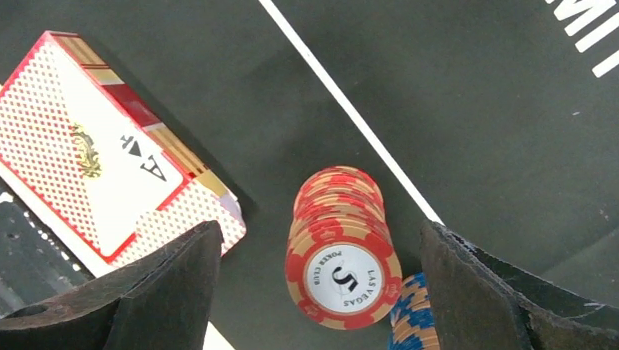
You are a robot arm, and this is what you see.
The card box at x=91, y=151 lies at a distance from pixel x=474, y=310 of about 17.6 cm.
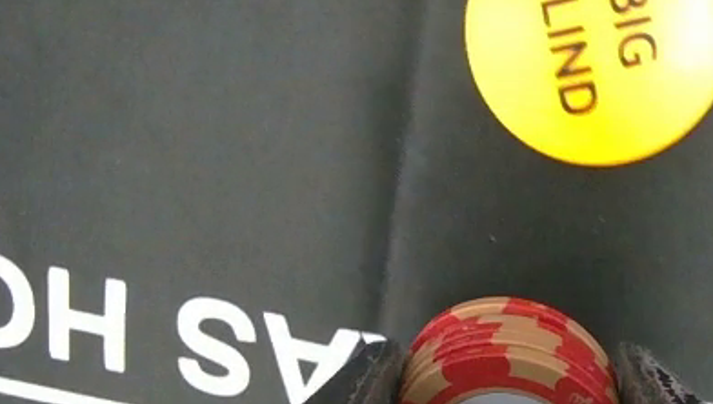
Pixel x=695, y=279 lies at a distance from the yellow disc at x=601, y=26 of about 5.4 cm.
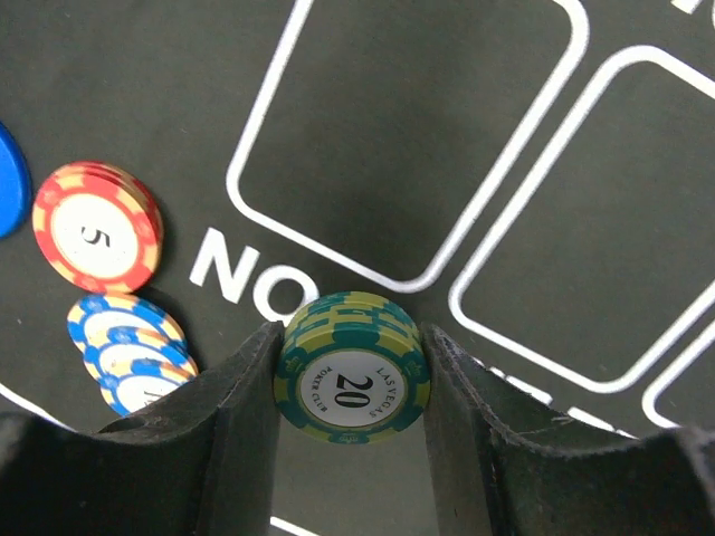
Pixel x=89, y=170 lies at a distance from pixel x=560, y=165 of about 13.7 cm.
